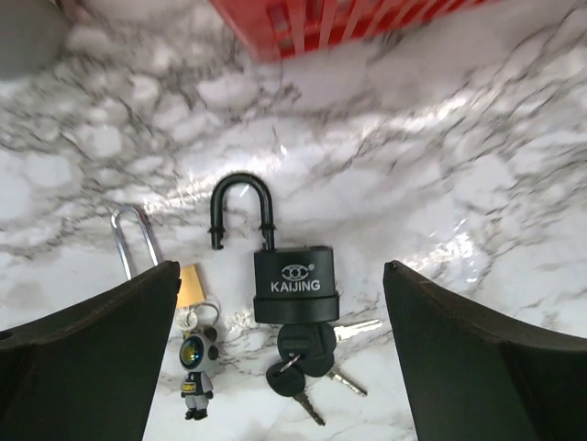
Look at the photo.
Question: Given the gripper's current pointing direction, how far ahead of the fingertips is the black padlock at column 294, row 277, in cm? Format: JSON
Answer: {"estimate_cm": 4.1}

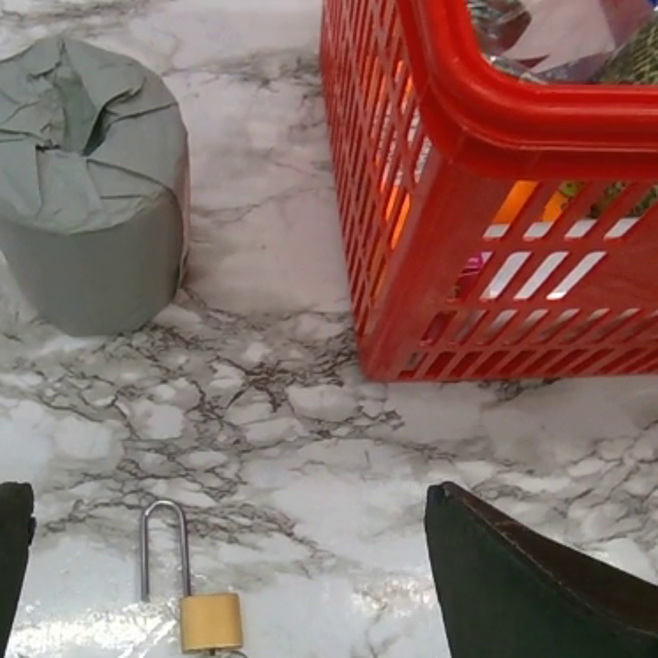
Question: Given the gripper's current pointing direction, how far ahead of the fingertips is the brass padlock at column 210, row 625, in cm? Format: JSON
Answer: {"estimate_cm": 5.6}

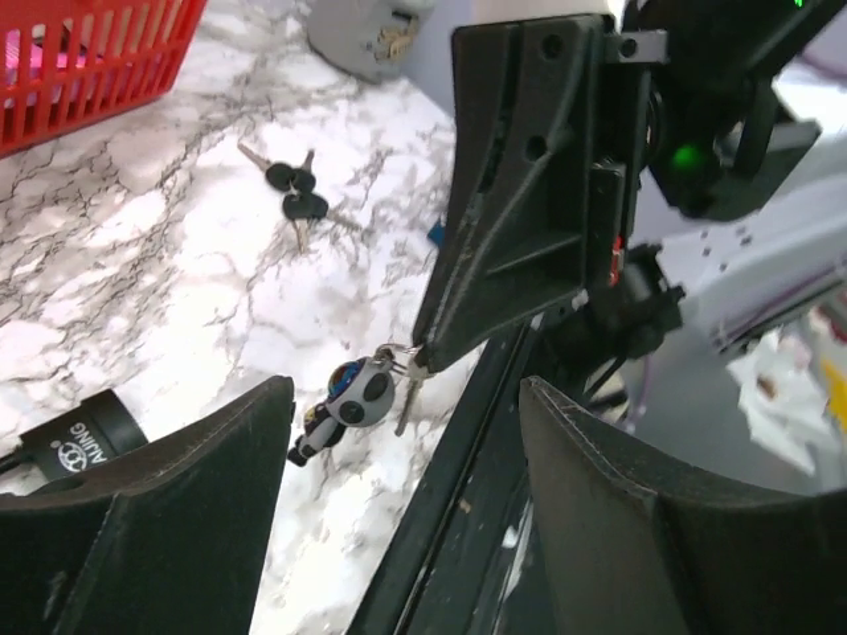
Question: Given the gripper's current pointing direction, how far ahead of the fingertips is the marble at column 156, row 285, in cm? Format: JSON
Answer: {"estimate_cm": 17.4}

